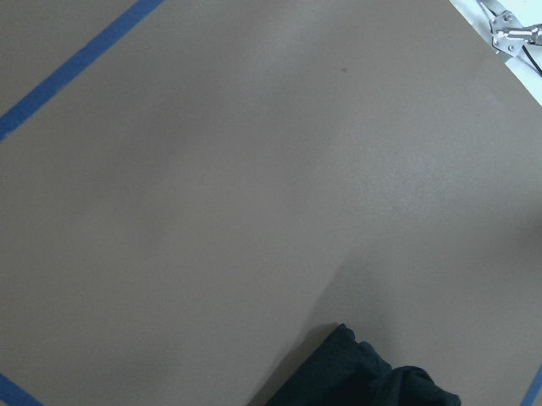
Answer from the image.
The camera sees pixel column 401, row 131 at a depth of 11.4 inches.
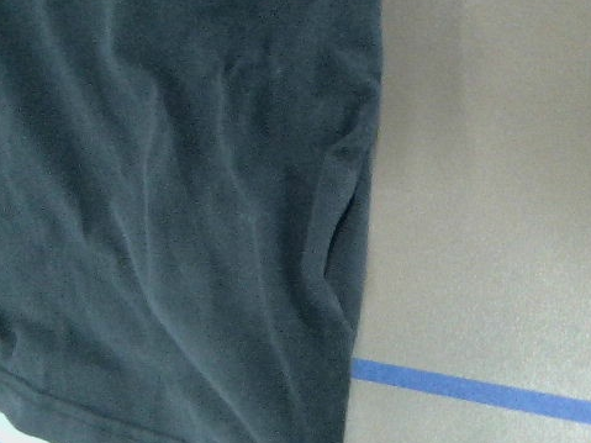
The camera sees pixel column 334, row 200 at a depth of 8.9 inches.
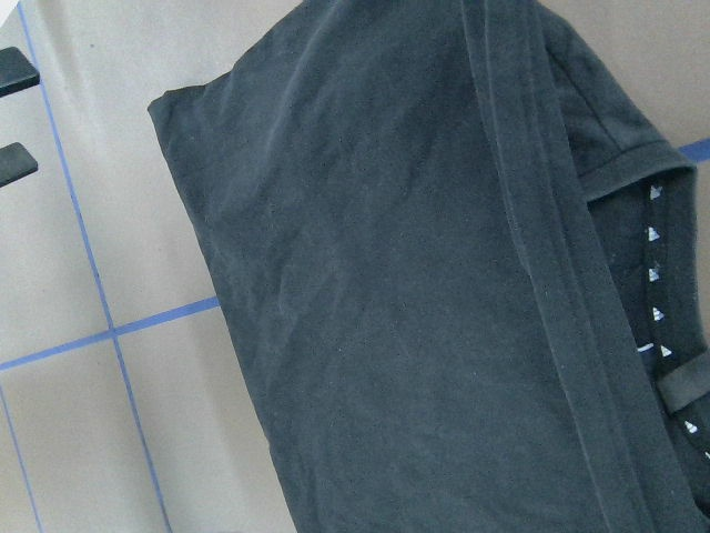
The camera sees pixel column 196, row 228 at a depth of 18.1 inches.
